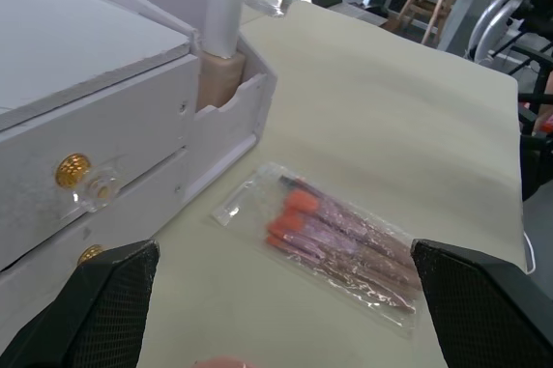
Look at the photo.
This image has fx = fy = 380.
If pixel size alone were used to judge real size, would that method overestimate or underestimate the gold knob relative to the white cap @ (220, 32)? Overestimate
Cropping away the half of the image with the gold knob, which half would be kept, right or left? Right
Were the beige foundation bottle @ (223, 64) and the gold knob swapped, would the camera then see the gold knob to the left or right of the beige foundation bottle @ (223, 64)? Right
